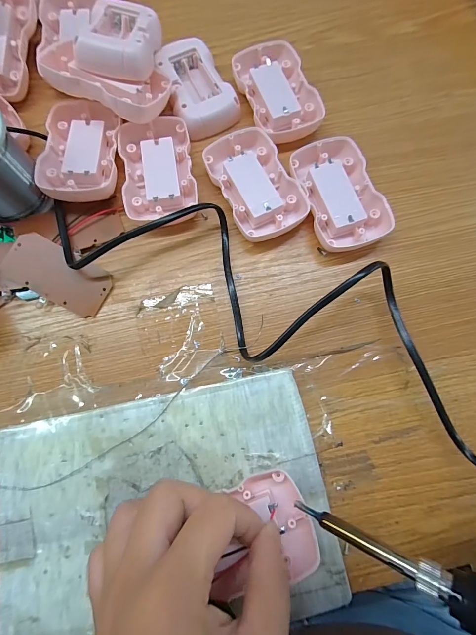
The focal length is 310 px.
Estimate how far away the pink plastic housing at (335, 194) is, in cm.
23.6
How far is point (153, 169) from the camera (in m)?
0.233
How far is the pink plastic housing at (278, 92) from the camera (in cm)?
25.7
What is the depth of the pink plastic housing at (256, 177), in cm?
23.8
